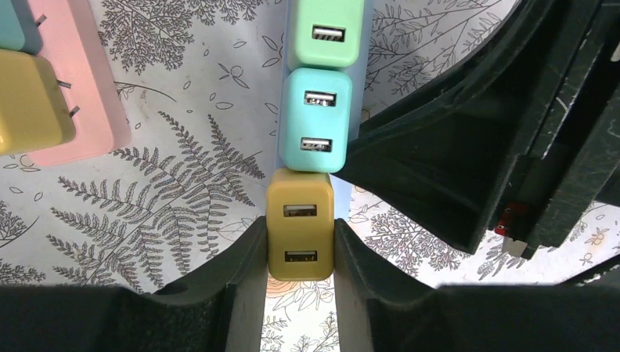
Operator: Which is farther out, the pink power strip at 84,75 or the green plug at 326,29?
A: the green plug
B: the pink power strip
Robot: B
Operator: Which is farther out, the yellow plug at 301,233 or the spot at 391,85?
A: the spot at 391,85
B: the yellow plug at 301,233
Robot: A
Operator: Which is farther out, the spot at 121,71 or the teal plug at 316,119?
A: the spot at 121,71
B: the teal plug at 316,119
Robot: A
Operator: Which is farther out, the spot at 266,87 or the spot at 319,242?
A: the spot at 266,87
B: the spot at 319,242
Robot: A
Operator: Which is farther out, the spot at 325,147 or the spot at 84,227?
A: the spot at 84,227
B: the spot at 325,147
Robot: A
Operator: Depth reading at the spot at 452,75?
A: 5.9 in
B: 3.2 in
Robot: A
